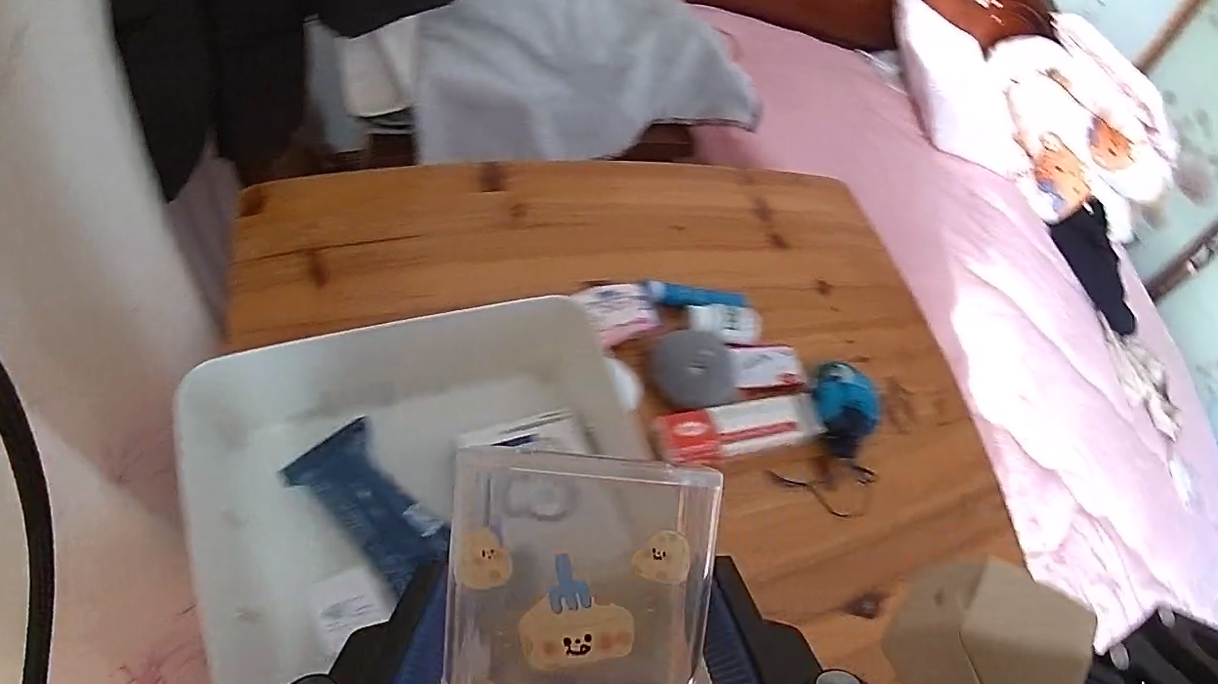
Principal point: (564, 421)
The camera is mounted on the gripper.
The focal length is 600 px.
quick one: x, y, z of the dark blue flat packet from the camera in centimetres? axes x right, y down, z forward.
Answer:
(-11.8, 4.4, 32.9)
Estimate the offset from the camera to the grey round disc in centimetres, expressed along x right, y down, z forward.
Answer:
(8.8, -3.8, 42.0)
